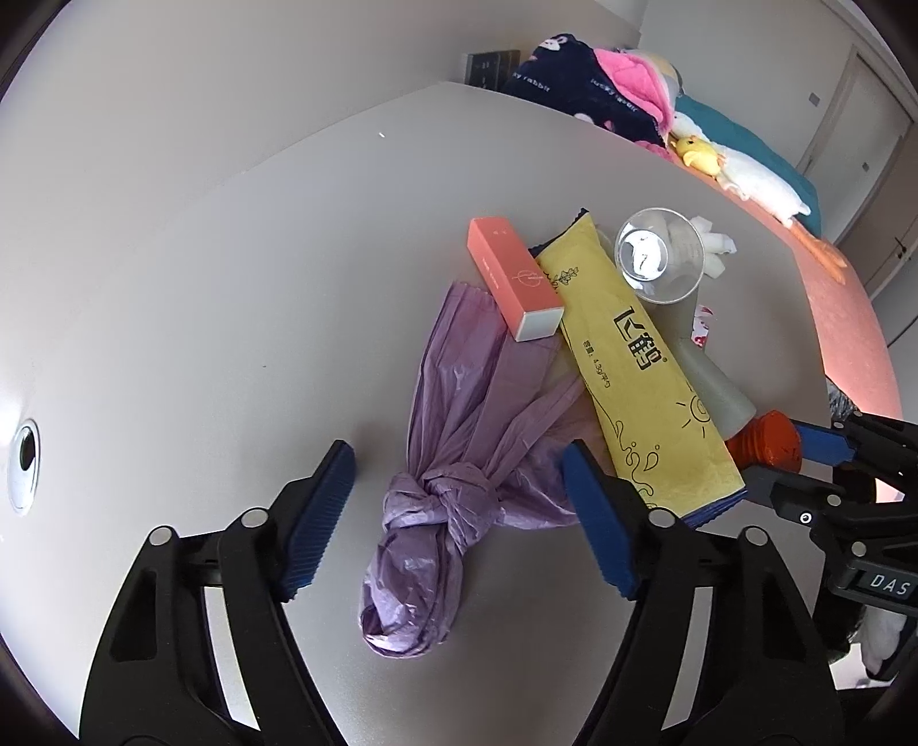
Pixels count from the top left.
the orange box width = 2.4 centimetres
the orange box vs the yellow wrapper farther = the orange box
